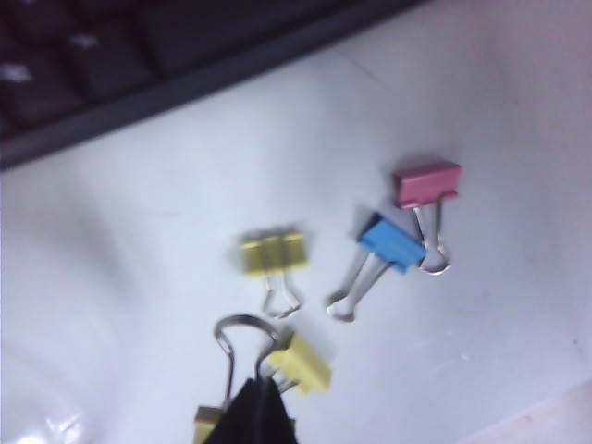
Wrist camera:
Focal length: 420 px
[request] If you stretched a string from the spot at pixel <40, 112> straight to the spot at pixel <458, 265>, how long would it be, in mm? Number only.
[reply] 172
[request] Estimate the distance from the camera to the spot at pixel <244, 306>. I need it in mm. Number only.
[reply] 175
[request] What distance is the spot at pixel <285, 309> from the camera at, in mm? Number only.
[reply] 178
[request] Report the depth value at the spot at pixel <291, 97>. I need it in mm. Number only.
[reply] 168
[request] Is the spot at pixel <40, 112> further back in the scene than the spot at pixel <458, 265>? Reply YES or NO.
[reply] NO
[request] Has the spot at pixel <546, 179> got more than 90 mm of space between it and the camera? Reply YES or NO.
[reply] YES
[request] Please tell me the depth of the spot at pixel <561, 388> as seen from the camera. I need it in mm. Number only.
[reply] 208
